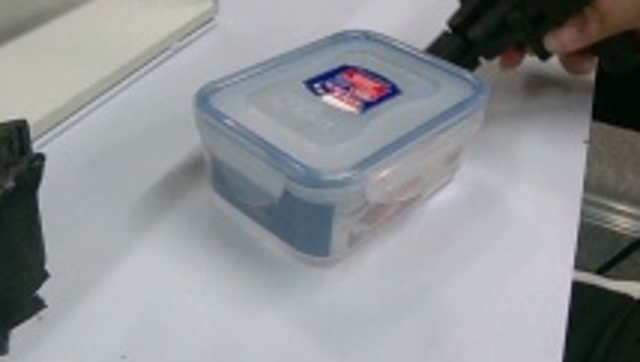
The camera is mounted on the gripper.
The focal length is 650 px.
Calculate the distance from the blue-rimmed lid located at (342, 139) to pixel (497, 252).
approximately 8.9 centimetres
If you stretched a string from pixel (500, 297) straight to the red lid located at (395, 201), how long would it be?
I can't tell, because I don't see any red lid.
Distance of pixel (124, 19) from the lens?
approximately 42.1 centimetres
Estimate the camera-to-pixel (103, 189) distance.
approximately 30.3 centimetres
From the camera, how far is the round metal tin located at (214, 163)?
There isn't a round metal tin in this view.
